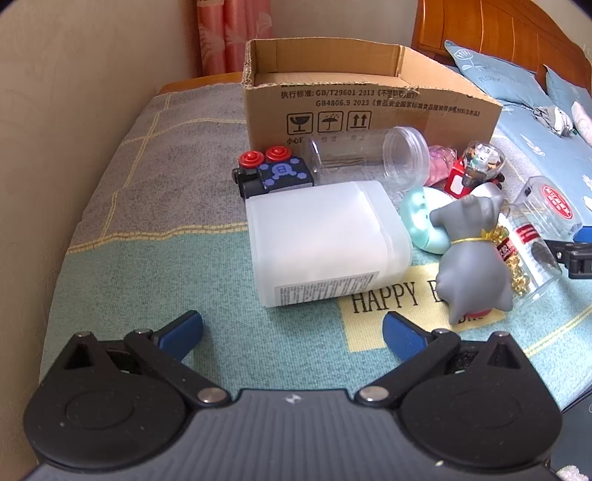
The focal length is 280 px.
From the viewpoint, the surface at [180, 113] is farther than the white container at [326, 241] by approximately 16.5 cm.
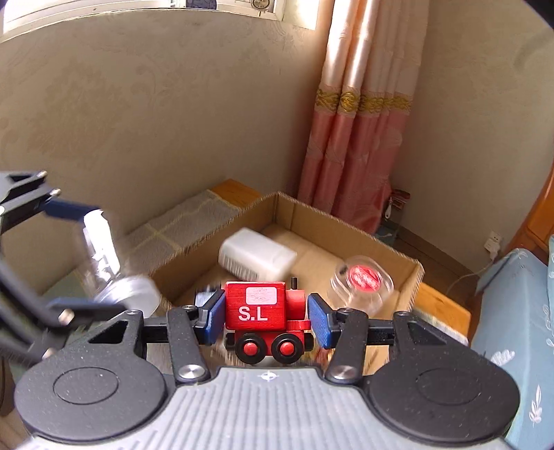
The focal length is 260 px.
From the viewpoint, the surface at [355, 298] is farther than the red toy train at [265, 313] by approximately 17.7 cm.
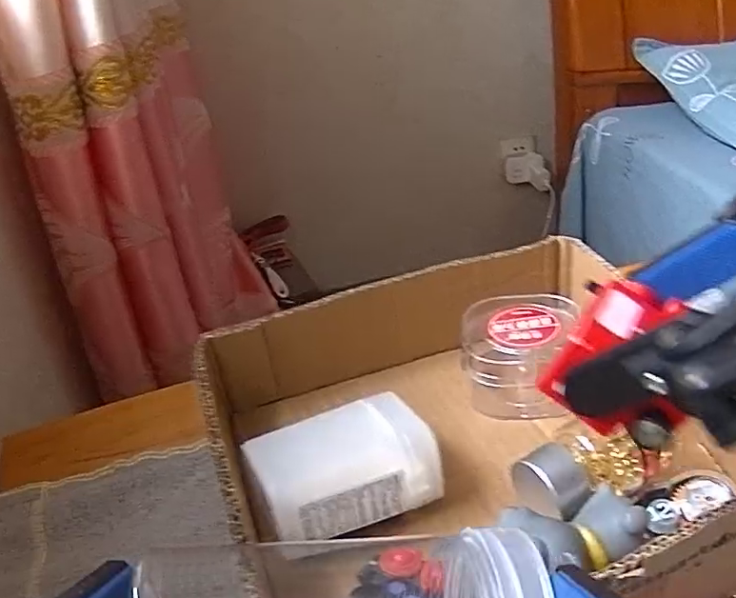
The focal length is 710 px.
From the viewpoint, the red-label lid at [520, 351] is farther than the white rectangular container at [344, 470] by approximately 7.6 cm.
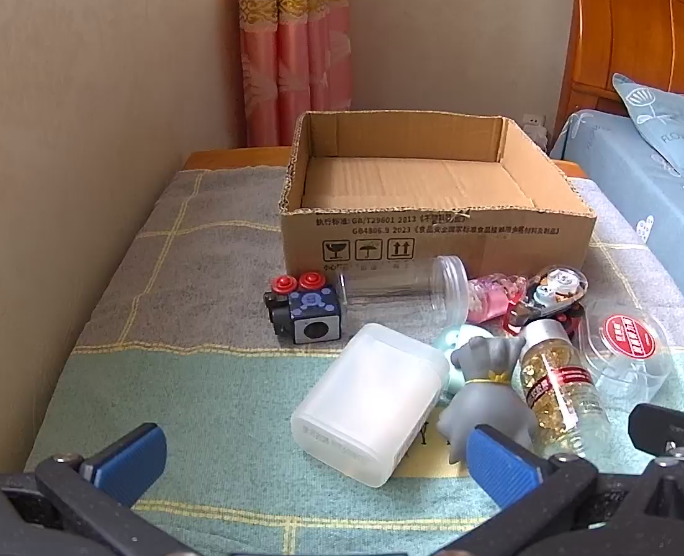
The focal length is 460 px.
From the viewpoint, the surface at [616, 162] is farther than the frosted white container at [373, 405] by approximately 75.8 cm.
